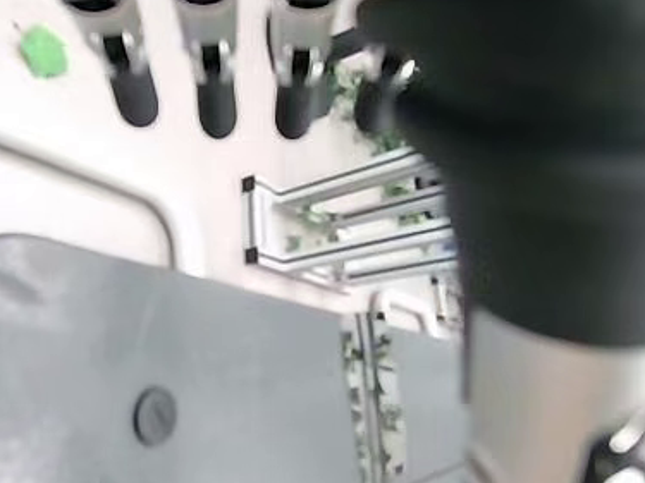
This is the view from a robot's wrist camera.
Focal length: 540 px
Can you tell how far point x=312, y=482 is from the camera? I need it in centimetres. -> 29.9 centimetres
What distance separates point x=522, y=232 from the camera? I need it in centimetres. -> 7.1 centimetres
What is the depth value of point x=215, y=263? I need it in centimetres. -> 97.6 centimetres
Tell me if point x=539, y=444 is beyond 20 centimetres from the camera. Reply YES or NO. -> NO
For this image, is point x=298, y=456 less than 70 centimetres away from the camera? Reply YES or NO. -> YES
